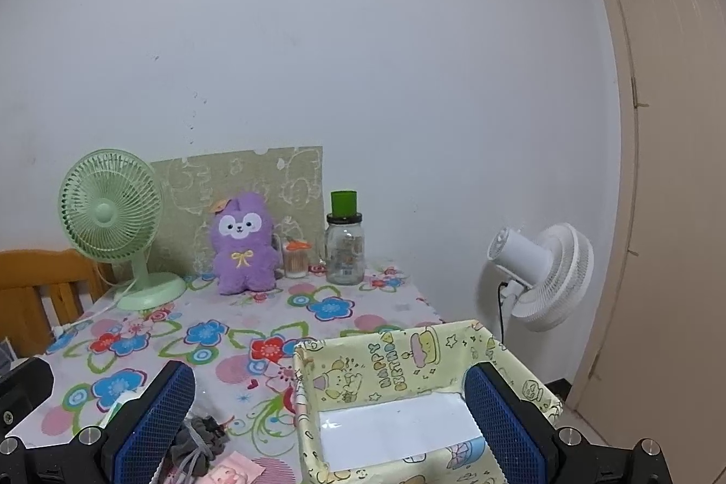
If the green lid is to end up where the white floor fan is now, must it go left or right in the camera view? Right
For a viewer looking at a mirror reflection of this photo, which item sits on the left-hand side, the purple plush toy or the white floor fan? The white floor fan
